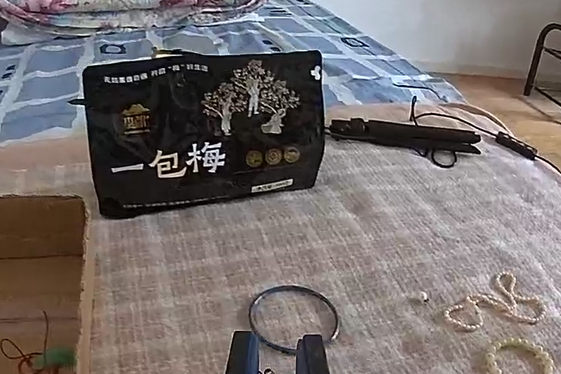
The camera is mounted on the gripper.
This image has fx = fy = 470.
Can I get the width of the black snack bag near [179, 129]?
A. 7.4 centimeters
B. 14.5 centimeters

B

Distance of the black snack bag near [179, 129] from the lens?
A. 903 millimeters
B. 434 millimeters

B

